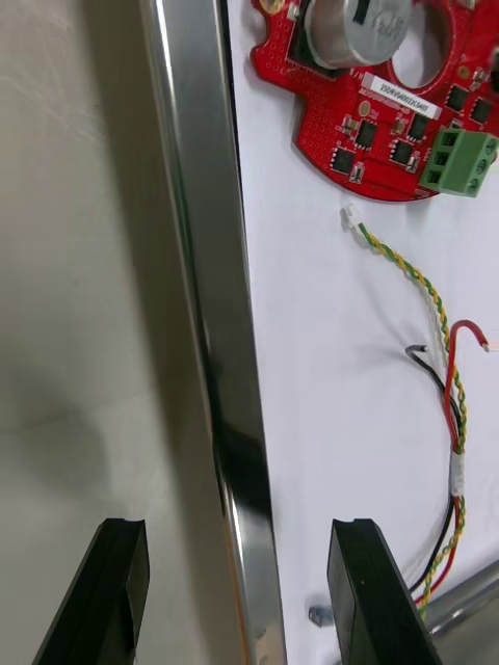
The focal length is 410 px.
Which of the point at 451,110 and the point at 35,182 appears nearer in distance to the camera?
the point at 35,182

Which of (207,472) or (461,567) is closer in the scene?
(207,472)

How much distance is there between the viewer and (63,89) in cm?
7.8

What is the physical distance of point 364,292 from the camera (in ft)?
0.420

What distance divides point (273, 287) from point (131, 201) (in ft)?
0.144

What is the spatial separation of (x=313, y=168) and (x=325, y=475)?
102 mm

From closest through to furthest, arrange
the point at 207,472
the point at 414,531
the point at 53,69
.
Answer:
the point at 53,69 < the point at 207,472 < the point at 414,531

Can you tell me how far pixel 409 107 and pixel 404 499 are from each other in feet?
0.484

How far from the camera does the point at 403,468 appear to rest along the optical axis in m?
0.165

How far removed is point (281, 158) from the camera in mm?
103

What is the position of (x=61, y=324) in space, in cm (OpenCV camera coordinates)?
(-3.9, -0.2, 9.0)

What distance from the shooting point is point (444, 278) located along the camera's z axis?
14.2 cm

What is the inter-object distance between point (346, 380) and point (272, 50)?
0.314 ft

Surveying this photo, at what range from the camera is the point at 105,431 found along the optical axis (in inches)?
4.01

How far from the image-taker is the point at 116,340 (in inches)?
3.80

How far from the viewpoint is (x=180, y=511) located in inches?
4.74

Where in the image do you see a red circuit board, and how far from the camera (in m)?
(386, 95), 0.109 m

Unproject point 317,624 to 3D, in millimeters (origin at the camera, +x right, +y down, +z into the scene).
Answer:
(32, 123, 170)
